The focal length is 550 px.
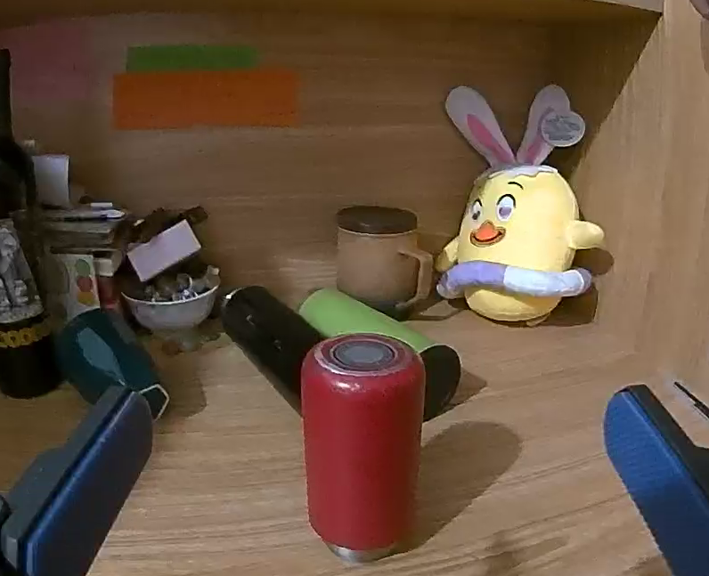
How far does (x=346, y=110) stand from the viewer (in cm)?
60.9

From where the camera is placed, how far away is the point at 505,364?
52.4cm

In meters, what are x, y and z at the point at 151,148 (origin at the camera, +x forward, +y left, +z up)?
(0.568, 0.228, 0.152)

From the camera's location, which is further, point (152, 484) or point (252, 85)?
point (252, 85)

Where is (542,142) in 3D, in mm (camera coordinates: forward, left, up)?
(601, -221, 169)

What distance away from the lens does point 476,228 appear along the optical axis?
59.7 centimetres

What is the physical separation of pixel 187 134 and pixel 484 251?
35.2 cm

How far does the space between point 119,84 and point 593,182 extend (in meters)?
0.548

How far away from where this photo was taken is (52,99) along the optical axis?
0.516m

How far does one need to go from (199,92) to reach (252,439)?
376 millimetres

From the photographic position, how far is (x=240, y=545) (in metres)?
0.300

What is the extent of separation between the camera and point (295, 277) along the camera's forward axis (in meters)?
0.664

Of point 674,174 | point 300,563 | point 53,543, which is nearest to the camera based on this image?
point 53,543

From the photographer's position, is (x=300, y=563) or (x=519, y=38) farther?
(x=519, y=38)

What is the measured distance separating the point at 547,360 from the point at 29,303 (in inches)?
19.19

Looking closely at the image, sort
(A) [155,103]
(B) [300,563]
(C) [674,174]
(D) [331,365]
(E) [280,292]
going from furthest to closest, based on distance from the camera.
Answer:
1. (E) [280,292]
2. (A) [155,103]
3. (C) [674,174]
4. (B) [300,563]
5. (D) [331,365]

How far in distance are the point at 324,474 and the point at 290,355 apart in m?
0.171

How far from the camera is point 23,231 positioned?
15.28 inches

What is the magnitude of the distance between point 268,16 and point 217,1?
3.63 inches

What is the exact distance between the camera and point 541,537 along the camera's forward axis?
11.95 inches

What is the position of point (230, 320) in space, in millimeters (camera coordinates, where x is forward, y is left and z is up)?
(519, 120, -32)

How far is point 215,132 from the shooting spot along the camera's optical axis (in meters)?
0.580

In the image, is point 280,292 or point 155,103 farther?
point 280,292
